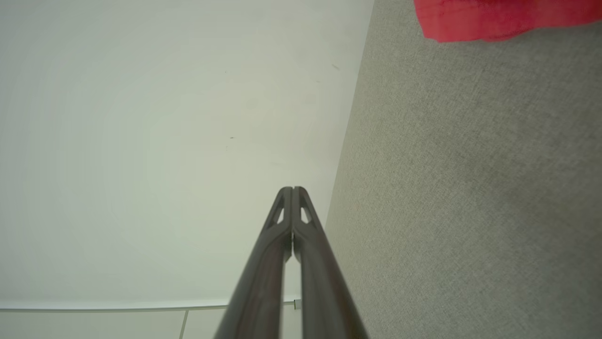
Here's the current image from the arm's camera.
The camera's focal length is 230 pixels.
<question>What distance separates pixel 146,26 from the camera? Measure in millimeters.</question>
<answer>around 431 millimeters</answer>
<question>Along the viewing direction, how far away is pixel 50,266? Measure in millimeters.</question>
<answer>around 768 millimeters</answer>
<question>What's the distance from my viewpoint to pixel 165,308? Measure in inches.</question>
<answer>around 36.3 inches</answer>
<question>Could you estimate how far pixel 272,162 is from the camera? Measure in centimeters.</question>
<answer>around 63.2 centimeters</answer>
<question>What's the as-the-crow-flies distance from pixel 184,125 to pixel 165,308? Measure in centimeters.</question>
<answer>around 81.5 centimeters</answer>
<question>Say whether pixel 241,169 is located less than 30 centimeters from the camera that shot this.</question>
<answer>no</answer>
